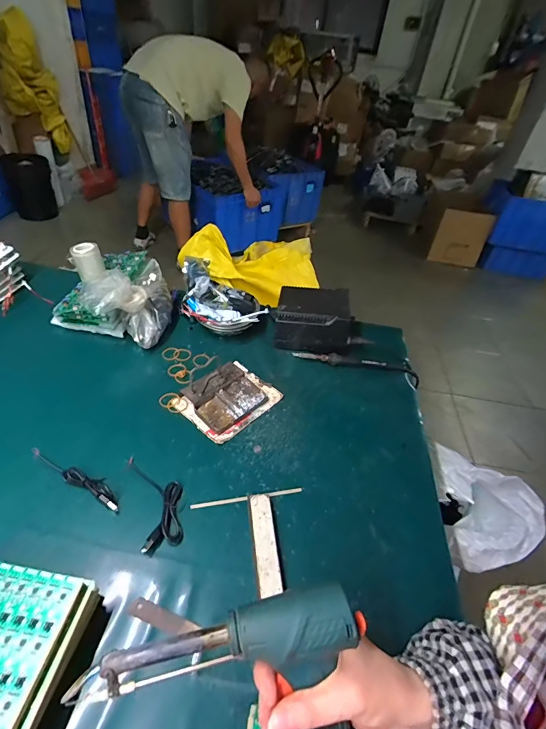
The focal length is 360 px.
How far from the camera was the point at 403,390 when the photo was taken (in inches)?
27.25

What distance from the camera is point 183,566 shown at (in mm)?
425

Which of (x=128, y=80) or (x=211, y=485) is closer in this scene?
(x=211, y=485)

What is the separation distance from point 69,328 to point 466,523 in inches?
35.92

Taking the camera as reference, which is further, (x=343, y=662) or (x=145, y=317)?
(x=145, y=317)

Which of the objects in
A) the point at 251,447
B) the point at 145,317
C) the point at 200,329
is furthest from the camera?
the point at 200,329

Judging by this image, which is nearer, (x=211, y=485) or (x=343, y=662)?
(x=343, y=662)

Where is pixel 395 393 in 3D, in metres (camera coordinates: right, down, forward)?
(0.230, 0.054, 0.681)

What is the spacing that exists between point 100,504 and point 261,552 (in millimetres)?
214

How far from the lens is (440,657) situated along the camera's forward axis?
0.311 metres

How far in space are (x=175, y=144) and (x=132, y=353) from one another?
1809mm

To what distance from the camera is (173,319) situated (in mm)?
758

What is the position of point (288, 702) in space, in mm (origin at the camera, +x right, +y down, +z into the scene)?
(10, 231, 249)

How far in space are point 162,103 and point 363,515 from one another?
87.84 inches

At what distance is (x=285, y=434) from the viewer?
1.895ft

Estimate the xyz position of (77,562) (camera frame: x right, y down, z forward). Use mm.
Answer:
(-223, 226, 416)

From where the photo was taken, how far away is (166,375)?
652 mm

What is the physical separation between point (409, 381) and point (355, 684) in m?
0.540

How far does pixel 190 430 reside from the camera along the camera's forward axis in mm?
567

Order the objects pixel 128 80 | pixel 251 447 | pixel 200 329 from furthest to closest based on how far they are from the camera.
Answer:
pixel 128 80 > pixel 200 329 > pixel 251 447

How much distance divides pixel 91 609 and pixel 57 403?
31.3cm

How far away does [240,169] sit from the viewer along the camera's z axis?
7.441ft

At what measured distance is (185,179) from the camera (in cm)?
220.1
